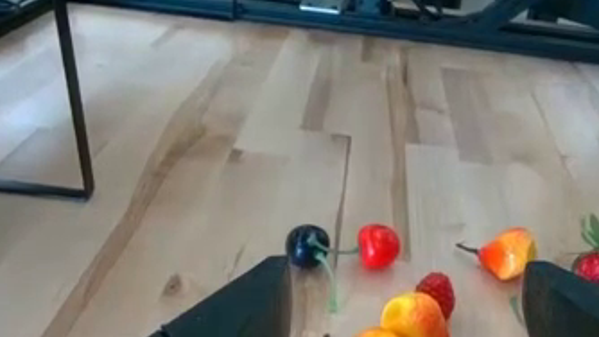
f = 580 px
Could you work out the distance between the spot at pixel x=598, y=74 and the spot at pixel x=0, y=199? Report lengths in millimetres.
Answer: 579 mm
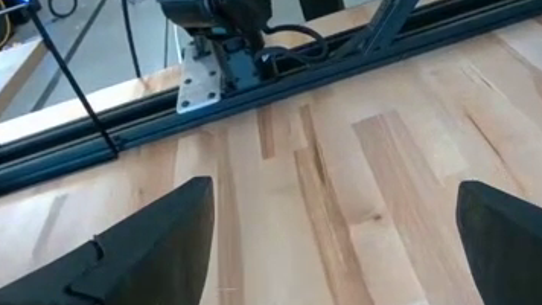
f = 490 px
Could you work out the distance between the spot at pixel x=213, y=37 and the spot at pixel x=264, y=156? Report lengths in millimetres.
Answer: 142 mm
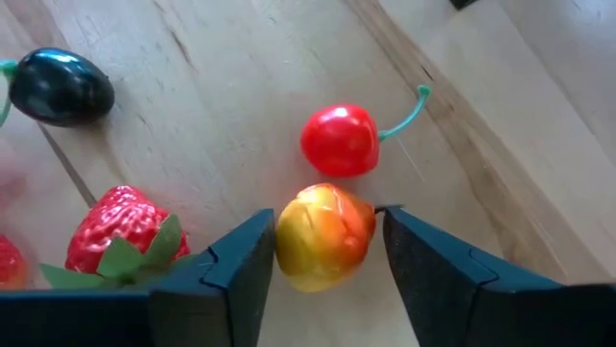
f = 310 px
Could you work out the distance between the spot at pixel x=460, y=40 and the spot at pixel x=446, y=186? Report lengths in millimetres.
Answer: 59 mm
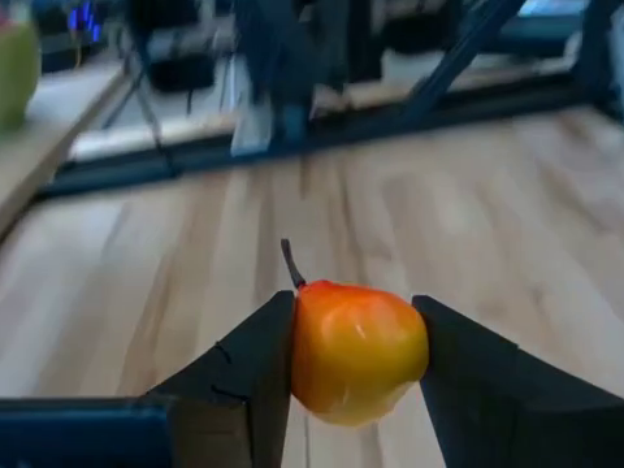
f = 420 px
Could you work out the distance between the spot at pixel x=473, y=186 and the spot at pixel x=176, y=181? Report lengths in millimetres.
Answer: 355 mm
